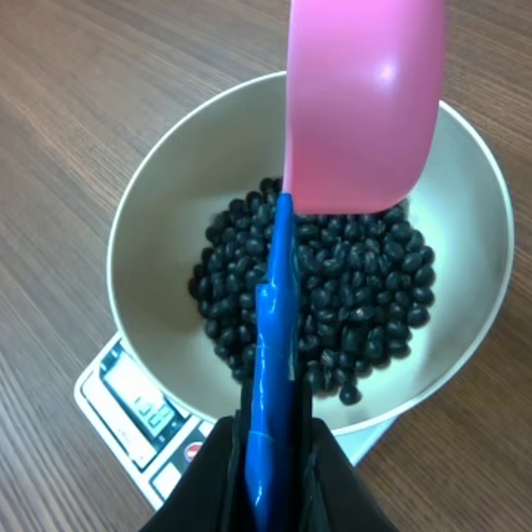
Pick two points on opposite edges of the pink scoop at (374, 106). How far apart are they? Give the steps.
True size ≈ 3.8 cm
Edge pixels: (288, 104), (438, 108)
Apparent size = √((438 − 288)² + (108 − 104)²) = 150 px
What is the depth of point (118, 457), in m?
0.269
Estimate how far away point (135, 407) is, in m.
0.274
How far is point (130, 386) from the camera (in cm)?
27.9
